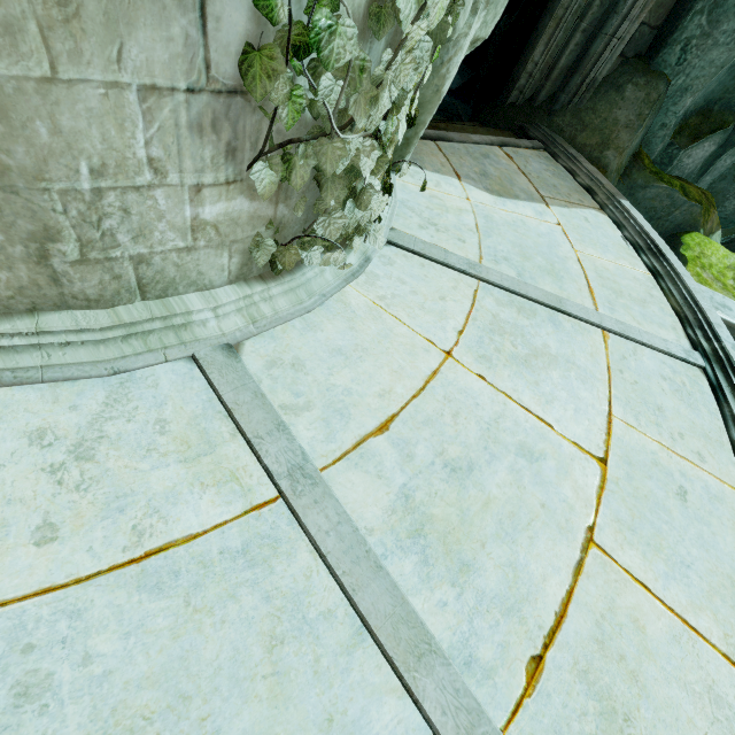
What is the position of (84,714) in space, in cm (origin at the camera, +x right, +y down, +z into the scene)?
(-101, 124, 131)

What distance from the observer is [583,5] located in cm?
582

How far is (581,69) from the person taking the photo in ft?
20.1

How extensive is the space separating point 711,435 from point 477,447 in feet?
8.42

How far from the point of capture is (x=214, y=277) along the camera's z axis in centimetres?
225

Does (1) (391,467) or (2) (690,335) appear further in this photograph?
(2) (690,335)

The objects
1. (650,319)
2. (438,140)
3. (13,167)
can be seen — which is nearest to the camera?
(13,167)

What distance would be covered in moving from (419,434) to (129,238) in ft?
6.38

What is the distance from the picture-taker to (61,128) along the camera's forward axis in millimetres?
1325

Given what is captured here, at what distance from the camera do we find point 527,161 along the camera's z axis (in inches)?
237

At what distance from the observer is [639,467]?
2857 millimetres

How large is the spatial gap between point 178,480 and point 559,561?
2217mm

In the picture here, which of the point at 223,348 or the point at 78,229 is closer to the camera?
the point at 78,229

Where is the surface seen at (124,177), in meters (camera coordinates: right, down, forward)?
(-1.03, -0.81, 1.56)

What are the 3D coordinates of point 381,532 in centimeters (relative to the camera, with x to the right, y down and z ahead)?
(8, 89, 199)

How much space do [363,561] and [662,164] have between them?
941 centimetres

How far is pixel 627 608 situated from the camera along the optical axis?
2.18 meters

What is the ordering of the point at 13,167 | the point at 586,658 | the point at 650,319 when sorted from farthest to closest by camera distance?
the point at 650,319
the point at 586,658
the point at 13,167

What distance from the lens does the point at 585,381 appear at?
3.25m

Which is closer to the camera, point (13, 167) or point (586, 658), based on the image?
point (13, 167)

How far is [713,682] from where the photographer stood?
2.08m

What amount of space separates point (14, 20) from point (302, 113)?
1041mm

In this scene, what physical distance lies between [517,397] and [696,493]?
160 centimetres
